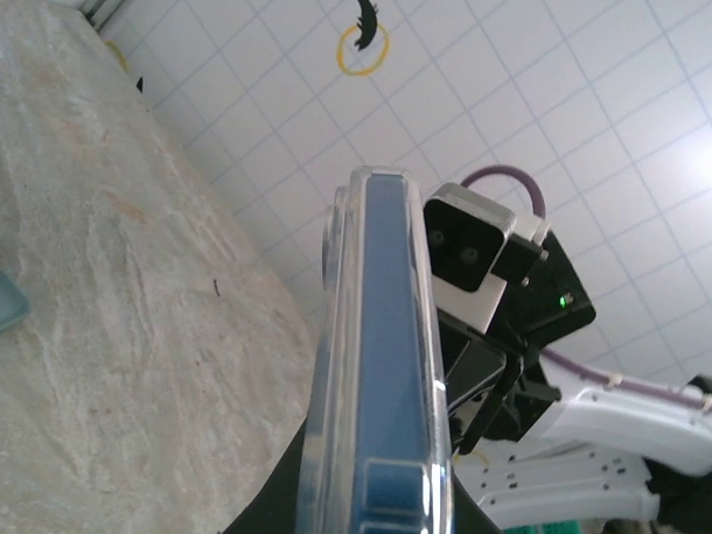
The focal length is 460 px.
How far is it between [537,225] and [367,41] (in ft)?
1.71

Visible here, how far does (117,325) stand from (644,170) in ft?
2.26

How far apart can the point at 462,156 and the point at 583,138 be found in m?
0.17

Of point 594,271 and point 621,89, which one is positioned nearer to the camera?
point 621,89

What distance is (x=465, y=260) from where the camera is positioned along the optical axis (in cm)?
22.7

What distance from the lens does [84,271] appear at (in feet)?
1.43

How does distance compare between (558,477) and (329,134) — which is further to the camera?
(329,134)

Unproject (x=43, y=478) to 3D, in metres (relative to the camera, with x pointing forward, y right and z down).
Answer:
(0.322, -0.224, 0.152)

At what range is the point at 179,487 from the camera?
0.40 metres

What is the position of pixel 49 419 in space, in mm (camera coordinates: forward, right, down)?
(344, -234, 116)

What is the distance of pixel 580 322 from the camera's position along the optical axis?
0.992ft

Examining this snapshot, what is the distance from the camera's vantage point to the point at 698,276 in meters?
0.67

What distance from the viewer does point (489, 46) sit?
61.9cm

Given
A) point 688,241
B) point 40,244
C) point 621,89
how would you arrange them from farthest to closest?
point 688,241 → point 621,89 → point 40,244

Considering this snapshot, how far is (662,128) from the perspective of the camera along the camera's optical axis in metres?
0.61

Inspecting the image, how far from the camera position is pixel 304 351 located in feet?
2.22

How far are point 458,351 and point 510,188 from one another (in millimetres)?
513
